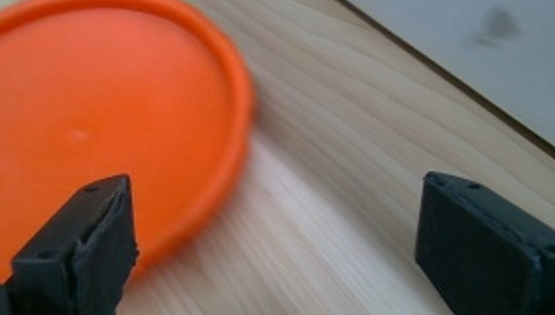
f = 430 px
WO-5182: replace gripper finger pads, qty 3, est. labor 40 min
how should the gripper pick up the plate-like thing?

pinch it by the raised rim

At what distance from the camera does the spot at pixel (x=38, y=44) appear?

The spot at pixel (x=38, y=44) sits about 19.6 centimetres away.

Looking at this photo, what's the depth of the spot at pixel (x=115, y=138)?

Somewhere near 17.2 centimetres.

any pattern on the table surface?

Yes, it has a pale wood grain with streaky lines.

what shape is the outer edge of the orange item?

round, curved

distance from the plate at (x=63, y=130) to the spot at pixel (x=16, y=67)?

I'd say 4.6 centimetres.

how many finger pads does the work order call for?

The work order calls for 3 finger pads.

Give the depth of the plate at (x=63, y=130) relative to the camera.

17.2 centimetres, roughly.

